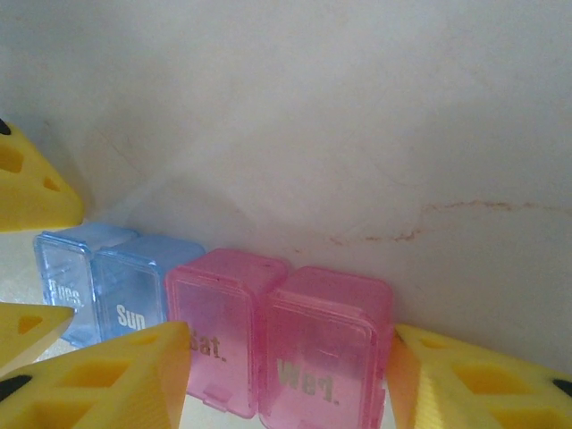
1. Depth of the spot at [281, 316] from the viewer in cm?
7.8
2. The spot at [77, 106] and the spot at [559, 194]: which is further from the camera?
spot at [77, 106]
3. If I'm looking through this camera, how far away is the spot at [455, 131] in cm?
7.8
